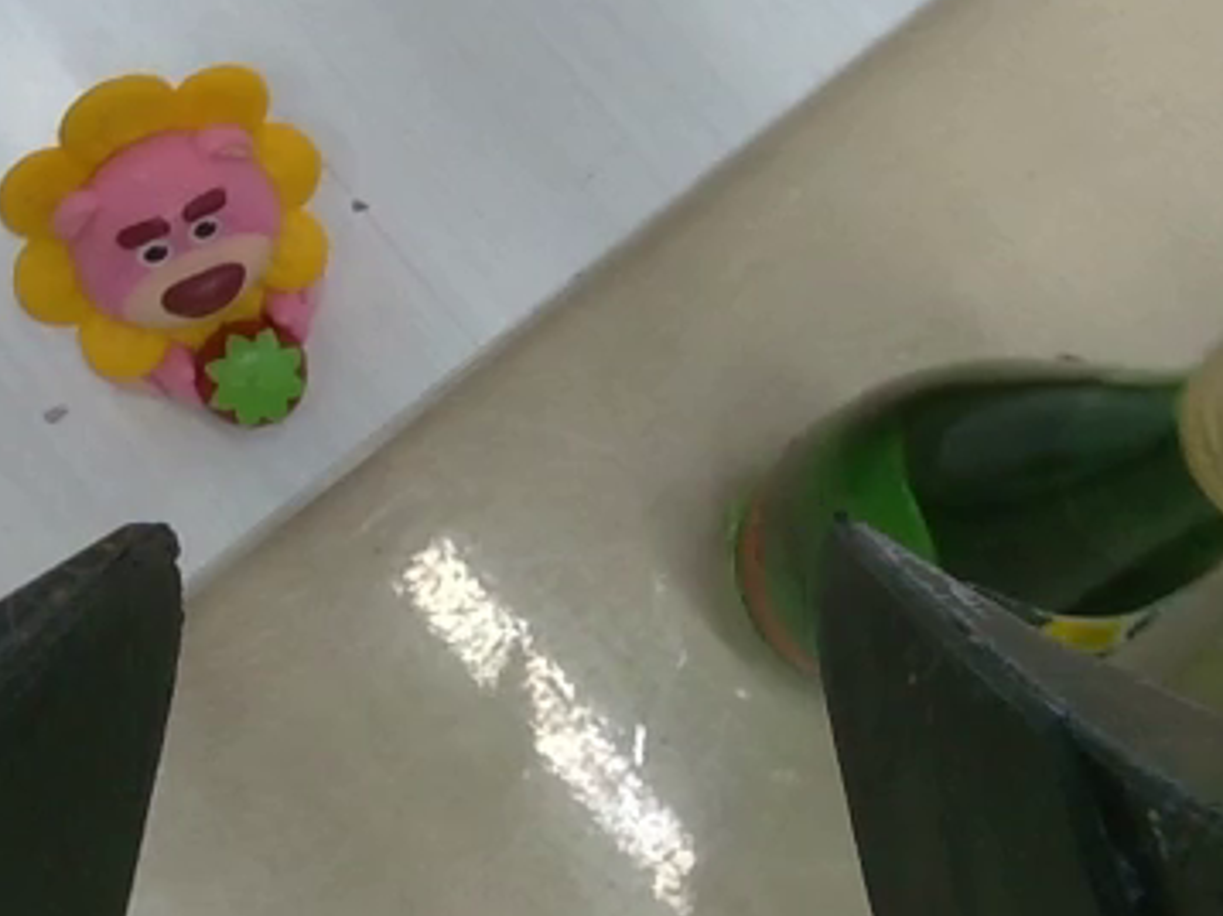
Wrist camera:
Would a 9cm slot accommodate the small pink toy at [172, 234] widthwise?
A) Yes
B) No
A
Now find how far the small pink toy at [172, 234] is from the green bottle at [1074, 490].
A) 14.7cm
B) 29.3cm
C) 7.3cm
A
